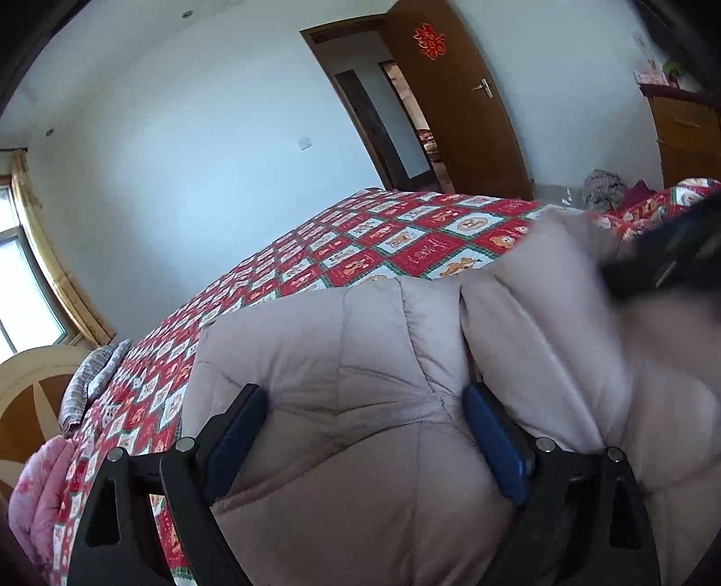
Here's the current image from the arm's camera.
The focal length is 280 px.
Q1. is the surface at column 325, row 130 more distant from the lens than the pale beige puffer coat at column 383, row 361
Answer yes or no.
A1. Yes

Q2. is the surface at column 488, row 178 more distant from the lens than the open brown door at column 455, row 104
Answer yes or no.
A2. Yes

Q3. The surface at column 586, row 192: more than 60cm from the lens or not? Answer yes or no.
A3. Yes

